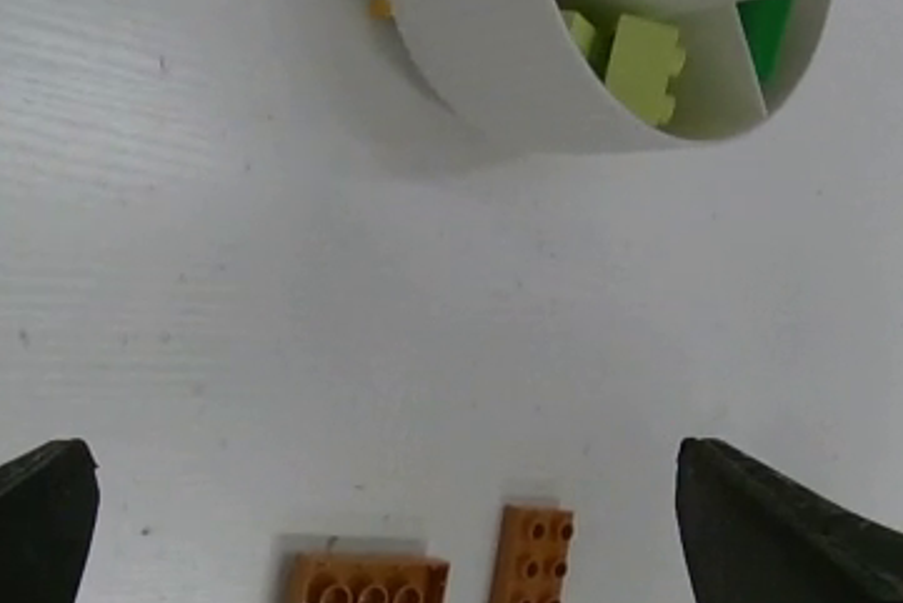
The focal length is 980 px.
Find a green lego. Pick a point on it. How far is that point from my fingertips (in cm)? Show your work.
Where the fingertips would meet: pixel (378, 461), depth ≈ 14.9 cm
Green lego: pixel (646, 53), depth ≈ 30.2 cm
Forward = object depth - fingertip depth = 30.2 - 14.9 = 15.3 cm
Right of the fingertips ≈ 7.7 cm
Down from the fingertips ≈ -10.9 cm
Distance = sqrt(forward^2 + right^2 + down^2) = sqrt(15.3^2 + 7.7^2 + (-10.9)^2) = 20.3 cm
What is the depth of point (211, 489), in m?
0.325
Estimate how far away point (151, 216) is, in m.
0.303
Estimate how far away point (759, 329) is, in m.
0.491
